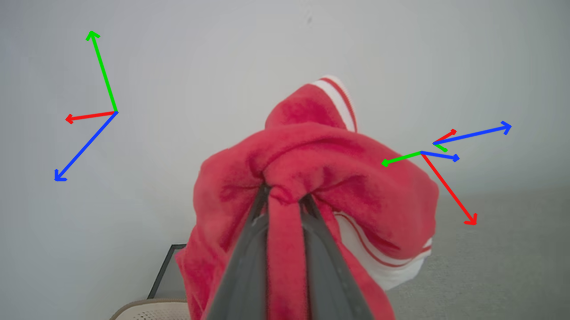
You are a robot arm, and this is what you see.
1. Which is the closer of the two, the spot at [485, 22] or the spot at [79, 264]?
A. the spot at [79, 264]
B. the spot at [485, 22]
B. the spot at [485, 22]
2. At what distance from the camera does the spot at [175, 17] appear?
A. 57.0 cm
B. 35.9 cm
B. 35.9 cm
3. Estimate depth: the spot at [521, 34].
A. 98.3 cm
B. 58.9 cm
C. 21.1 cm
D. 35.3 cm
D. 35.3 cm
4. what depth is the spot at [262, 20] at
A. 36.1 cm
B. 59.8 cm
A. 36.1 cm
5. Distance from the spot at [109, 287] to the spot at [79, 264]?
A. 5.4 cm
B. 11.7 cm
B. 11.7 cm
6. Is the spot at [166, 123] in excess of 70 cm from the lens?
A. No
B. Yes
A. No
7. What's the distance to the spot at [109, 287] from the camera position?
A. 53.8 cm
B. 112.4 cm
A. 53.8 cm
